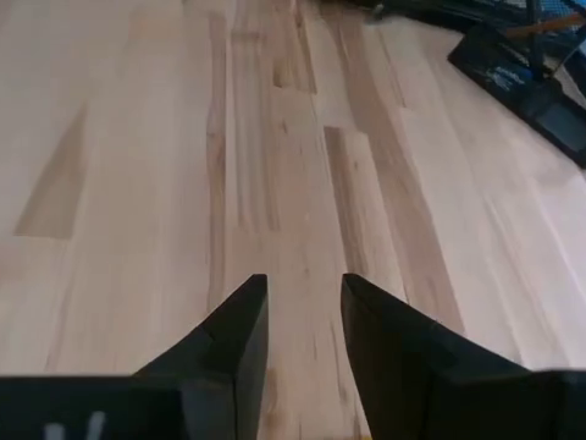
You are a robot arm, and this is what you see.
Ranking the spot at pixel (512, 307) and the spot at pixel (307, 81) by depth, the farther comes out as the spot at pixel (307, 81).
Along the camera's viewing axis, the spot at pixel (198, 136) is 298 mm out.
With the spot at pixel (271, 133) set to zero depth, the spot at pixel (331, 77) sits at 65 mm.
The depth of the spot at pixel (258, 104) is 336 mm.
The spot at pixel (155, 116) sits 295 mm from the camera.
